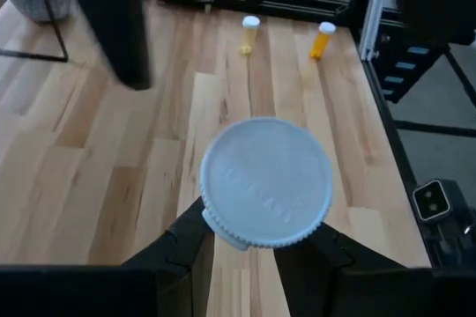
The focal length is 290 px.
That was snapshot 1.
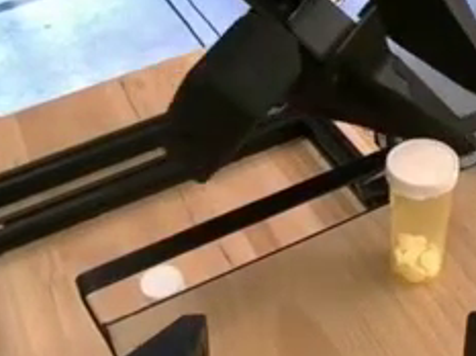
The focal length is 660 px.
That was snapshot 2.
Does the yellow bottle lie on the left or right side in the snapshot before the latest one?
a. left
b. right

b

